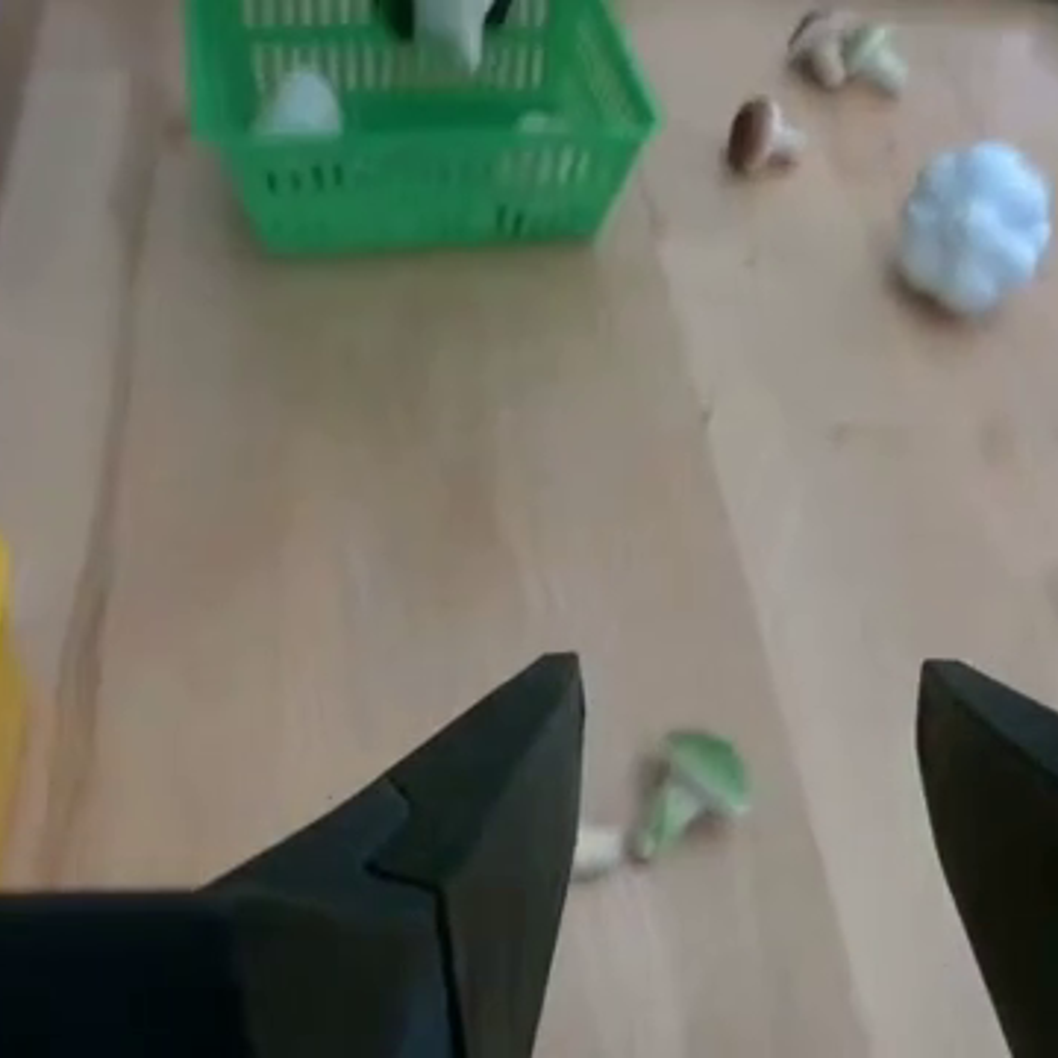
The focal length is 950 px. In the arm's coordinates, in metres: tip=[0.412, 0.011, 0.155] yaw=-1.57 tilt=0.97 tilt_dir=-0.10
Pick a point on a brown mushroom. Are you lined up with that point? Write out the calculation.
Brown mushroom: at (762, 142)
Spot straight below the gripper: (614, 962)
Error right in the picture: about 0.051 m
Error up in the picture: about 0.323 m
Picture right, in the arm's axes = (cos(yaw), sin(yaw)) = (cos(-1.57), sin(-1.57)) = (0.001, -1.000)
Picture up, in the arm's axes = (-sin(yaw), cos(yaw)) = (1.000, 0.001)
Move = error right * picture right + error up * picture up = 0.051 * (0.001, -1.000) + 0.323 * (1.000, 0.001) = (0.323, -0.051) m
New position = tip + move = (0.412, 0.011) + (0.323, -0.051) = (0.735, -0.040) m
Length of the move = sqrt(0.323^2 + (-0.051)^2) = 0.327 m
Lined up (within 0.02 m)? 0.327 >= 0.02, so no
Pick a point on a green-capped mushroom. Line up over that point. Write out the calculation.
Green-capped mushroom: at (703, 789)
Spot straight below the gripper: (614, 962)
Error right in the picture: about 0.020 m
Error up in the picture: about 0.038 m
Picture right, in the arm's axes = (cos(yaw), sin(yaw)) = (cos(-1.57), sin(-1.57)) = (0.001, -1.000)
Picture up, in the arm's axes = (-sin(yaw), cos(yaw)) = (1.000, 0.001)
Move = error right * picture right + error up * picture up = 0.020 * (0.001, -1.000) + 0.038 * (1.000, 0.001) = (0.038, -0.020) m
New position = tip + move = (0.412, 0.011) + (0.038, -0.020) = (0.450, -0.009) m
Length of the move = sqrt(0.038^2 + (-0.020)^2) = 0.043 m
Lined up before moving (within 0.02 m)? 0.043 >= 0.02, so no
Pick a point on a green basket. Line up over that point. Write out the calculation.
Green basket: at (480, 160)
Spot straight below the gripper: (614, 962)
Error right in the picture: about -0.059 m
Error up in the picture: about 0.241 m
Picture right, in the arm's axes = (cos(yaw), sin(yaw)) = (cos(-1.57), sin(-1.57)) = (0.001, -1.000)
Picture up, in the arm's axes = (-sin(yaw), cos(yaw)) = (1.000, 0.001)
Move = error right * picture right + error up * picture up = -0.059 * (0.001, -1.000) + 0.241 * (1.000, 0.001) = (0.241, 0.059) m
New position = tip + move = (0.412, 0.011) + (0.241, 0.059) = (0.653, 0.070) m
Length of the move = sqrt(0.241^2 + 0.059^2) = 0.248 m
Lined up before moving (within 0.02 m)? 0.248 >= 0.02, so no
